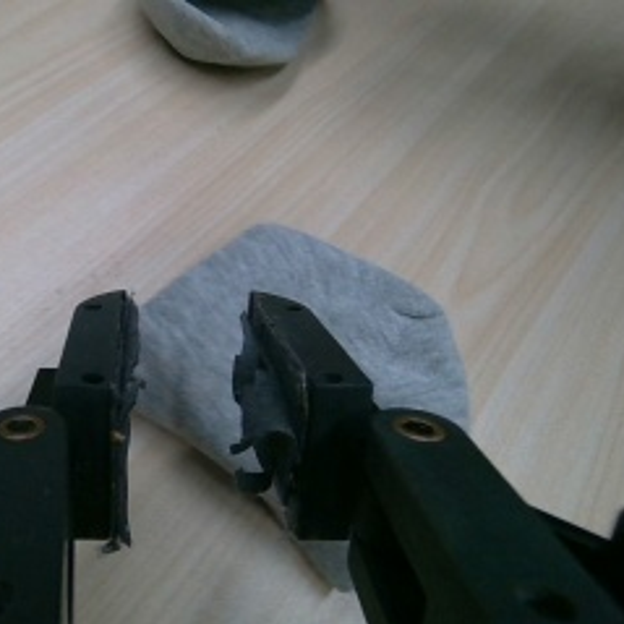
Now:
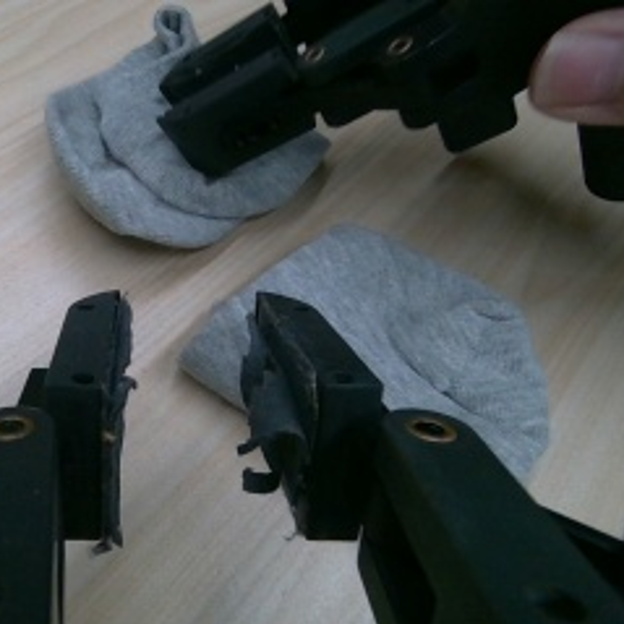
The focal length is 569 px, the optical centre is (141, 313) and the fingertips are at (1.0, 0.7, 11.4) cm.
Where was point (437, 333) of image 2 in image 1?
[356, 335]
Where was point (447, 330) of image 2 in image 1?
[366, 331]
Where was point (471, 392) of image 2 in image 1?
[388, 396]
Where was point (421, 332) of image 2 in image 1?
[340, 335]
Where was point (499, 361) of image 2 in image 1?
[419, 362]
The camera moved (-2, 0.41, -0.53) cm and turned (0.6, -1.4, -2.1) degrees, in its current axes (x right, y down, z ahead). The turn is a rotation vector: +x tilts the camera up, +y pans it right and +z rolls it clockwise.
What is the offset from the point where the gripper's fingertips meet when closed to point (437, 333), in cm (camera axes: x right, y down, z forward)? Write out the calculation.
Match in image 1: (356, 335)
Lens distortion: small
With the camera's turn undone = (356, 335) rotated by (-0.6, 1.4, 2.1) degrees = (371, 349)
Shift in x = 371 − 437 = -66 px
Pixels from centre = 371 − 141 = 230 px
Depth = (focal length × move right − pixels from centre × move ahead) ÷ shift = (569 × (-2) − 230 × (-0.53)) ÷ (-66) = (-1138 − (-121.9)) ÷ (-66) = -1016.1 ÷ (-66) = 15.4 cm
Right of the camera = (x − centre x) × depth ÷ focal length = (437 − 141) × 15.4 ÷ 569 = 8.0 cm
Down from the camera = (y − centre y) × depth ÷ focal length = (333 − 313) × 15.4 ÷ 569 = 0.5 cm
From the fingertips = (right, down, depth) − fingertips = (8.0, 0.5, 15.4) − (1.0, 0.7, 11.4) = (7.0, -0.2, 4.0) cm
Would the fingertips close on that exact spot? no
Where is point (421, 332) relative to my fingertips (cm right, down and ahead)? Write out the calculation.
Match in image 1: (340, 335)
Lens distortion: small
With the camera's turn undone = (340, 335) rotated by (-0.6, 1.4, 2.1) degrees = (355, 349)
Shift in x = 355 − 421 = -66 px
Pixels from centre = 355 − 141 = 214 px
Depth = (focal length × move right − pixels from centre × move ahead) ÷ shift = (569 × (-2) − 214 × (-0.53)) ÷ (-66) = (-1138 − (-113.42)) ÷ (-66) = -1024.58 ÷ (-66) = 15.5 cm
Right of the camera = (x − centre x) × depth ÷ focal length = (421 − 141) × 15.5 ÷ 569 = 7.6 cm
Down from the camera = (y − centre y) × depth ÷ focal length = (332 − 313) × 15.5 ÷ 569 = 0.5 cm
From the fingertips = (right, down, depth) − fingertips = (7.6, 0.5, 15.5) − (1.0, 0.7, 11.4) = (6.6, -0.2, 4.1) cm
Would the fingertips close on that exact spot? no
